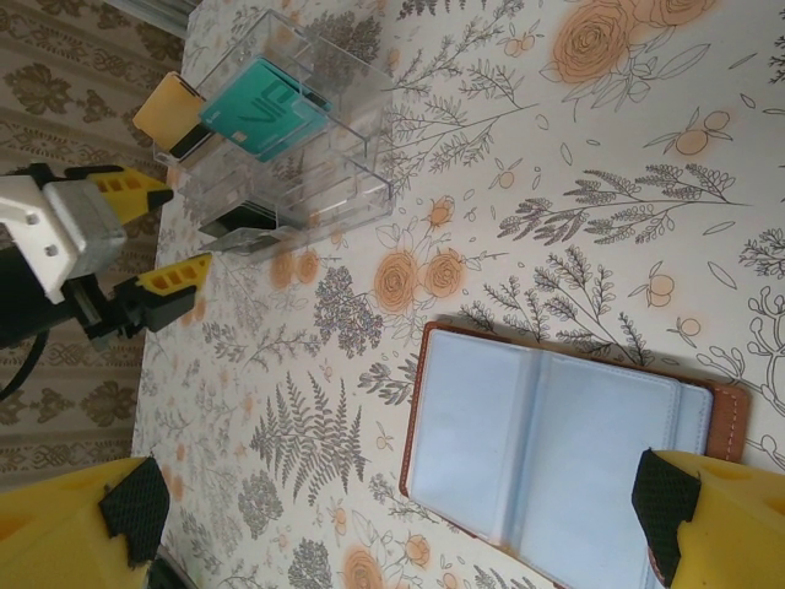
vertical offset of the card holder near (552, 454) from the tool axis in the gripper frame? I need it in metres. Move the gripper 0.084 m down.
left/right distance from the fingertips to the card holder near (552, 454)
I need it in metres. 0.070 m to the right or so.
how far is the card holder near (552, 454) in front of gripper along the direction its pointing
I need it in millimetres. Around 94 mm forward.
